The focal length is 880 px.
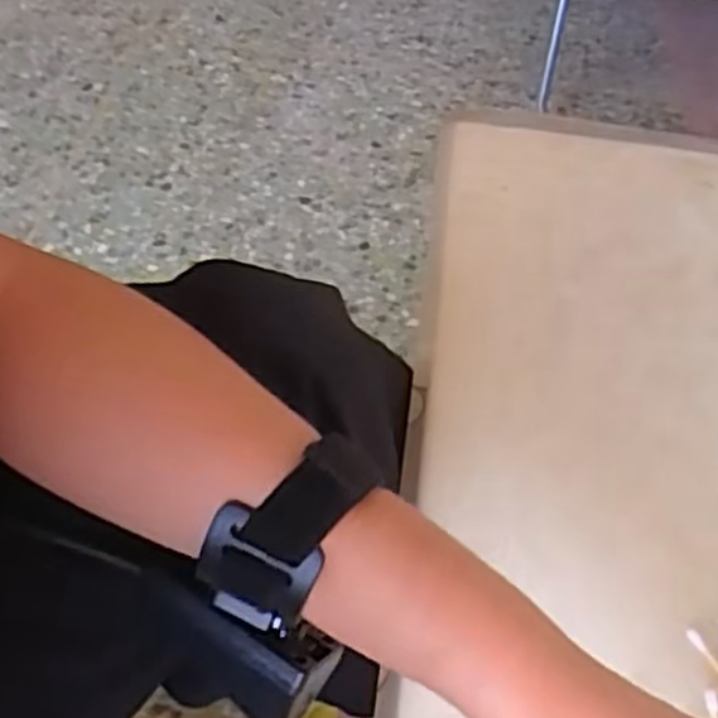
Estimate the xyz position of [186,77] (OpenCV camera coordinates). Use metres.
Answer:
(-0.273, -0.445, 1.367)

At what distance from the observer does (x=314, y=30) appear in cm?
147.7

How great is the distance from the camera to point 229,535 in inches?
10.71

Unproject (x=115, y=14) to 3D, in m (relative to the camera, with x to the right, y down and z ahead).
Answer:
(-0.416, -0.589, 1.475)

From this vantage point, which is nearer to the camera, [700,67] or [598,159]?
[598,159]

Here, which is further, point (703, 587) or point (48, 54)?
point (48, 54)

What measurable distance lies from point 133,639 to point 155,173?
951 mm

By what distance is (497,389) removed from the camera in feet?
1.614

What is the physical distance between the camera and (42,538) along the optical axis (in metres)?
0.338

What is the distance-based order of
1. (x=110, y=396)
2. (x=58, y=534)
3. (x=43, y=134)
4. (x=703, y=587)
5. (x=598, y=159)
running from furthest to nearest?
(x=43, y=134) > (x=598, y=159) > (x=703, y=587) > (x=58, y=534) > (x=110, y=396)

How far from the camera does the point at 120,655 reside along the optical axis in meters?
0.357

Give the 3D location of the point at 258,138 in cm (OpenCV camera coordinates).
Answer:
(-14.8, -32.5, 127.4)

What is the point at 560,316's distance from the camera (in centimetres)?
53.2

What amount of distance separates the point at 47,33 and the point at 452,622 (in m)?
1.411

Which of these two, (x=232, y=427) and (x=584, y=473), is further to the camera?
(x=584, y=473)

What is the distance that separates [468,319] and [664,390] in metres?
0.119

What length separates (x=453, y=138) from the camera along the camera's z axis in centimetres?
63.1

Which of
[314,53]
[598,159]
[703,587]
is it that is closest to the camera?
[703,587]

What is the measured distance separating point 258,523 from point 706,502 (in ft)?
0.918

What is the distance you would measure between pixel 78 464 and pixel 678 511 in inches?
11.80

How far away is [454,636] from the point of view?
0.823 ft

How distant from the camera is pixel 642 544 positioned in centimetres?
43.6

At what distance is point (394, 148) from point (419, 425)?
2.826 ft
